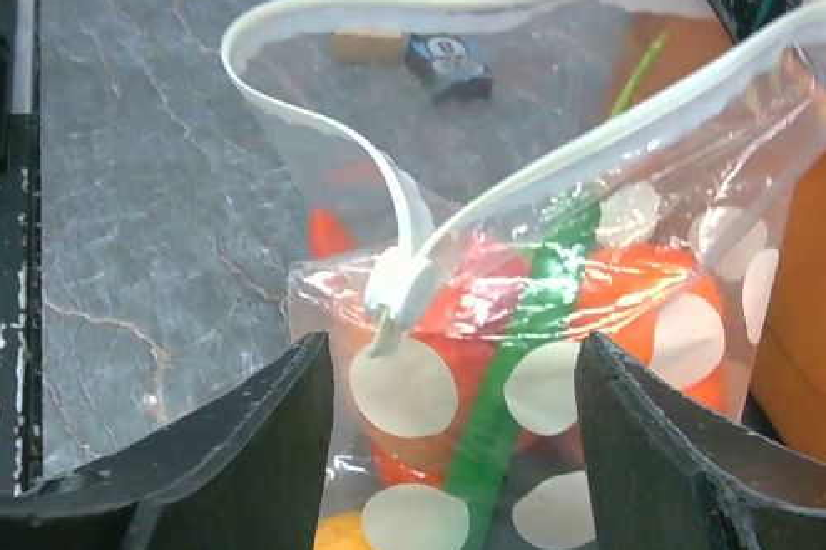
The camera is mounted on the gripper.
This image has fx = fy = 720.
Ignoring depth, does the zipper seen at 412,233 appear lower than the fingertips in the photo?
no

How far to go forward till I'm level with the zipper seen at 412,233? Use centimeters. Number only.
2.5

